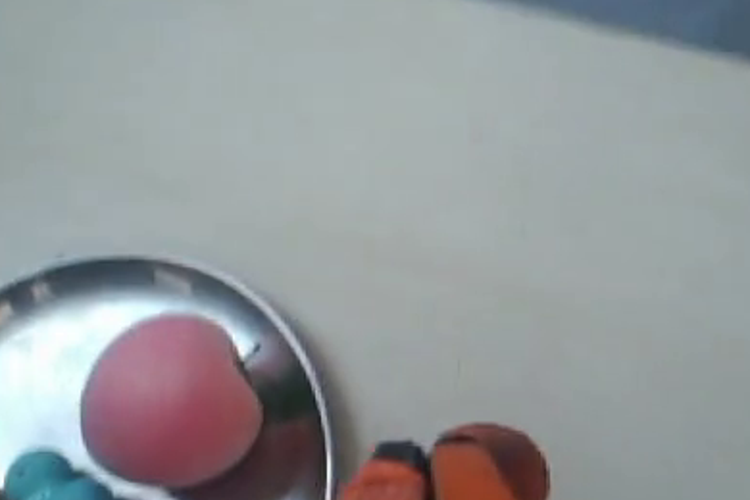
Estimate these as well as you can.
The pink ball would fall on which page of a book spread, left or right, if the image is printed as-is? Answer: left
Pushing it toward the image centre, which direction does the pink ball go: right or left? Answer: right
